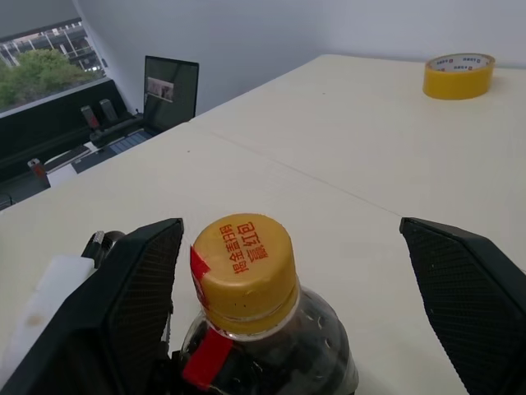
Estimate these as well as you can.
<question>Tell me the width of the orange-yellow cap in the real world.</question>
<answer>about 1.1 inches</answer>
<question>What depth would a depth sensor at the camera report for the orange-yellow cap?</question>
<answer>about 3.4 inches</answer>
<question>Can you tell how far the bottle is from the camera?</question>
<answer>about 3.8 inches</answer>
